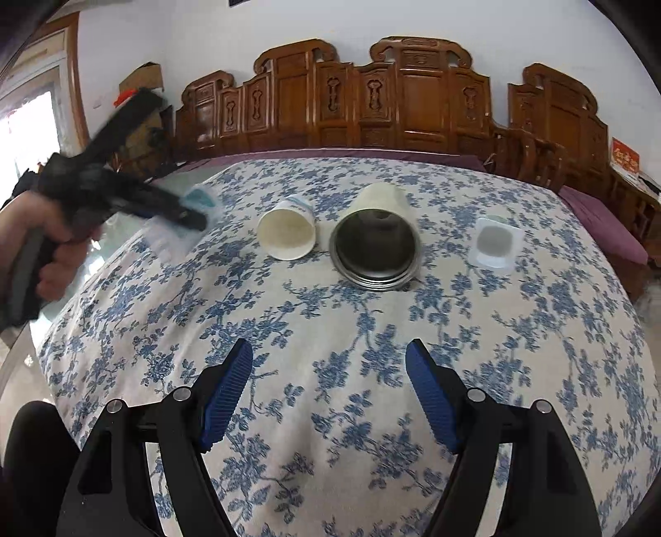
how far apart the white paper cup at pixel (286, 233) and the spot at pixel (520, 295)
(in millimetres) Estimated: 292 mm.
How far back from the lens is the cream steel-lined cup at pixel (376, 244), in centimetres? About 26.4 cm.
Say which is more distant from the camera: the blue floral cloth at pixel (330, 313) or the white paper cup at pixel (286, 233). The white paper cup lies farther out.
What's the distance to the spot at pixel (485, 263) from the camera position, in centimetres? Estimated at 27.1 cm.
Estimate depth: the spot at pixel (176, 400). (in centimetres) Somewhere near 6.5 cm.
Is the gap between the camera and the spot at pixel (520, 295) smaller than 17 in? yes
